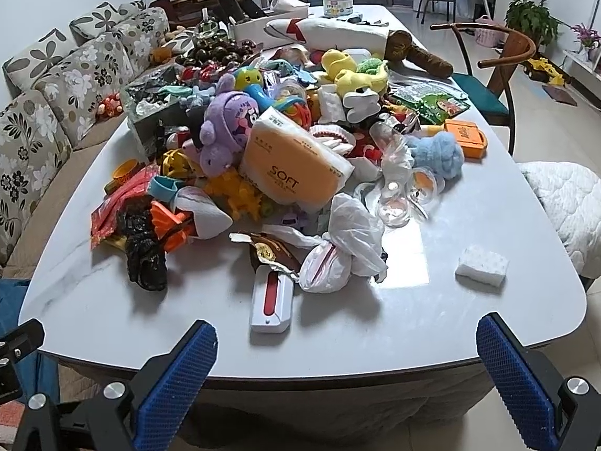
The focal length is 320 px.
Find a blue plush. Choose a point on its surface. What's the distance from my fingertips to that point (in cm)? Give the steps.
Where the fingertips would meet: at (349, 320), depth ≈ 12.9 cm
Blue plush: at (438, 152), depth ≈ 42.0 cm
Forward = object depth - fingertip depth = 42.0 - 12.9 = 29.1 cm
Right of the fingertips ≈ 12.4 cm
Down from the fingertips ≈ -14.4 cm
Straight-line distance = √(forward² + right² + down²) = √(29.1² + 12.4² + (-14.4)²) = 34.8 cm
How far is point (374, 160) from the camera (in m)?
0.442
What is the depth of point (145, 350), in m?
0.282
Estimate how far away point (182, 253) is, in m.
0.365
